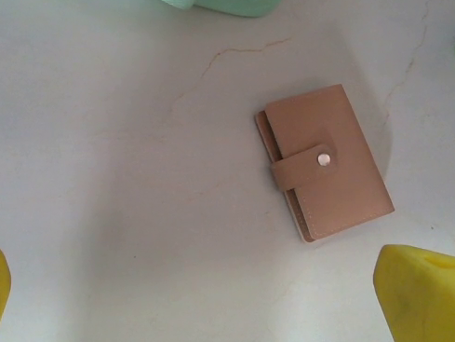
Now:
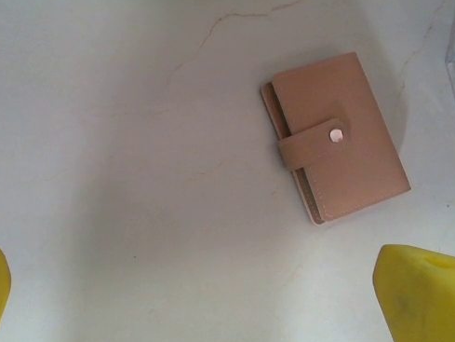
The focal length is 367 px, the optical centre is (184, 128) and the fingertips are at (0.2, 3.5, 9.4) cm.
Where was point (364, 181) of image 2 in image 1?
[350, 202]
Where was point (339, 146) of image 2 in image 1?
[326, 169]
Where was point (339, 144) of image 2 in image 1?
[326, 168]
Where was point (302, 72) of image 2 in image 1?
[293, 101]
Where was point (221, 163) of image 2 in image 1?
[218, 184]
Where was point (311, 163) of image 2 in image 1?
[301, 185]
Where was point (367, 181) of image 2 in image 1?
[353, 202]
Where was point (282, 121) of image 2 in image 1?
[274, 146]
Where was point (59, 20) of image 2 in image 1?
[74, 54]
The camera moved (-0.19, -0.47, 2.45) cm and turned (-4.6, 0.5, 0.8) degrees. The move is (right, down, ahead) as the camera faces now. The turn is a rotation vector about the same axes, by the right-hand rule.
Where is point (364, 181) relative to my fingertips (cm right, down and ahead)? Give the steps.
Same point in image 1: (350, 202)
Lens distortion: small
Without the rotation = (350, 202) rotated by (4.6, -0.5, -0.8) degrees = (345, 169)
Disparity in x = 345 - 364 = -19 px
Pixels from centre = 345 - 184 = 161 px
Depth = (focal length × move right - pixels from centre × move ahead) / disparity = (367 × (-0.19) - 161 × 2.45) / (-19) = (-69.73 - 394.45) / (-19) = -464.18 / (-19) = 24.4 cm
Right of the camera = (x - centre x) × depth / focal length = (364 - 184) × 24.4 / 367 = 12.0 cm
Down from the camera = (y - centre y) × depth / focal length = (181 - 128) × 24.4 / 367 = 3.5 cm
Offset = (right, down, depth) - fingertips = (12.0, 3.5, 24.4) - (0.2, 3.5, 9.4) = (11.8, 0.0, 15.0) cm
Would the fingertips close on that exact spot? no
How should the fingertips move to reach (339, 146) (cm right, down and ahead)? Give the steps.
Same point in image 1: (326, 169)
Lens distortion: small
Without the rotation = (326, 169) rotated by (4.6, -0.5, -0.8) degrees = (322, 137)
Disparity in x = 322 - 339 = -17 px
Pixels from centre = 322 - 184 = 138 px
Depth = (focal length × move right - pixels from centre × move ahead) / disparity = (367 × (-0.19) - 138 × 2.45) / (-17) = (-69.73 - 338.1) / (-17) = -407.83 / (-17) = 24.0 cm
Right of the camera = (x - centre x) × depth / focal length = (339 - 184) × 24.0 / 367 = 10.1 cm
Down from the camera = (y - centre y) × depth / focal length = (146 - 128) × 24.0 / 367 = 1.2 cm
Offset = (right, down, depth) - fingertips = (10.1, 1.2, 24.0) - (0.2, 3.5, 9.4) = (9.9, -2.3, 14.6) cm
Would the fingertips close on that exact spot? no
